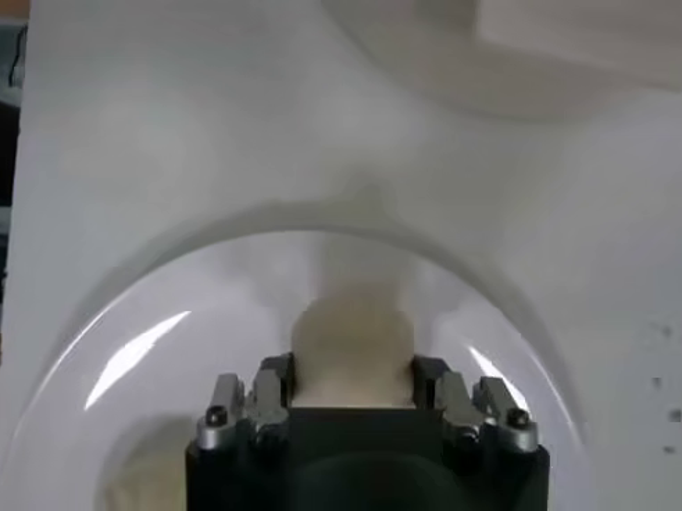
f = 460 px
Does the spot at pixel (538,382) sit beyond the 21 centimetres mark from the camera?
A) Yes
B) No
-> A) Yes
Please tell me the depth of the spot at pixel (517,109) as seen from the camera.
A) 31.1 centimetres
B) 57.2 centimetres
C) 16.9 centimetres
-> A) 31.1 centimetres
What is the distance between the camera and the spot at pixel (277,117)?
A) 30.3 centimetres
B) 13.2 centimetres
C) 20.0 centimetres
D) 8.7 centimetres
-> A) 30.3 centimetres
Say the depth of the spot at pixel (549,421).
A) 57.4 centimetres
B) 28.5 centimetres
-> B) 28.5 centimetres
